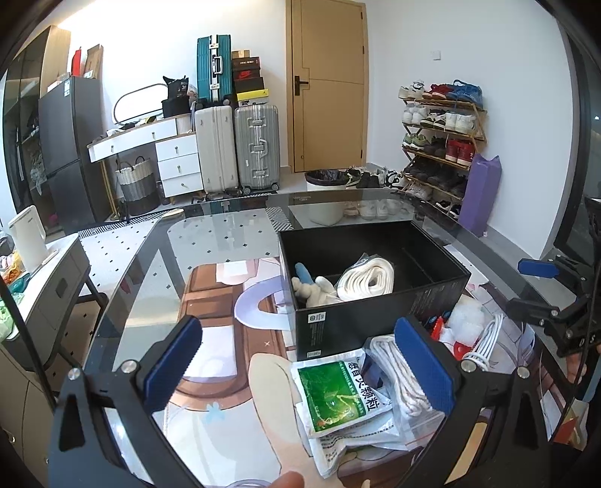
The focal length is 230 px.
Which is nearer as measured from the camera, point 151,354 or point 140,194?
point 151,354

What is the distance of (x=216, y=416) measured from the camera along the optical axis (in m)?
0.145

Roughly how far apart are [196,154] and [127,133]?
0.636m

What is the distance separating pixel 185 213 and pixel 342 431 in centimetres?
53.1

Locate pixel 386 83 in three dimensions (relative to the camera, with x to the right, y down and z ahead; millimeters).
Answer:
(898, -1706, 1799)

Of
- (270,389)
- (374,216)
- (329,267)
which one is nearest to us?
(270,389)

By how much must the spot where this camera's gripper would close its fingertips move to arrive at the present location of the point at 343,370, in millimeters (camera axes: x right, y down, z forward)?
(37, 64, 38)

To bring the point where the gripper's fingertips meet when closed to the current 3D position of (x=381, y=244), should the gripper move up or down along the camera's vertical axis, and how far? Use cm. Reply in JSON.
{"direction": "up", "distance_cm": 4.1}

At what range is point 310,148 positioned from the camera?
7.579 feet

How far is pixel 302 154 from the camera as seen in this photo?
7.602ft

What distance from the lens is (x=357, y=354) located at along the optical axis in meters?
0.189

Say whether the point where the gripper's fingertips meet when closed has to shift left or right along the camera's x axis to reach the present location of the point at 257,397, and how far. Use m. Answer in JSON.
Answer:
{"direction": "left", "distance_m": 0.035}

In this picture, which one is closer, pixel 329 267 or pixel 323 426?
pixel 323 426

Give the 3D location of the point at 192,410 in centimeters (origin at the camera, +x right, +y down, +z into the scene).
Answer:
(-9.0, 13.6, 14.5)

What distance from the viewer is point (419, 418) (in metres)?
0.116

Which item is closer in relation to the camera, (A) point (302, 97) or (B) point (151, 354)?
(B) point (151, 354)

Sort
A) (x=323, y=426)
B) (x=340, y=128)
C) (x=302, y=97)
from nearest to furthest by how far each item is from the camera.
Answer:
(x=323, y=426) < (x=302, y=97) < (x=340, y=128)

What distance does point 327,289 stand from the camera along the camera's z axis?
0.236 meters

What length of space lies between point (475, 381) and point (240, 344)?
0.671 ft

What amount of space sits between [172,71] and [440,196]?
8.382 feet

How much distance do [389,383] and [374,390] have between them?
0.59 inches

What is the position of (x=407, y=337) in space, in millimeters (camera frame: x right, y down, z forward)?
(49, 40, 92)

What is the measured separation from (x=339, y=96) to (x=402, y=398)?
2621 mm

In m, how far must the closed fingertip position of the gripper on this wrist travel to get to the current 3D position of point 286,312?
0.123

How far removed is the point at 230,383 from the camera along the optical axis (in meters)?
0.173

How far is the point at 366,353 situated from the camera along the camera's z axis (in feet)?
0.632

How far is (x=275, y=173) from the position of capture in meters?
1.858
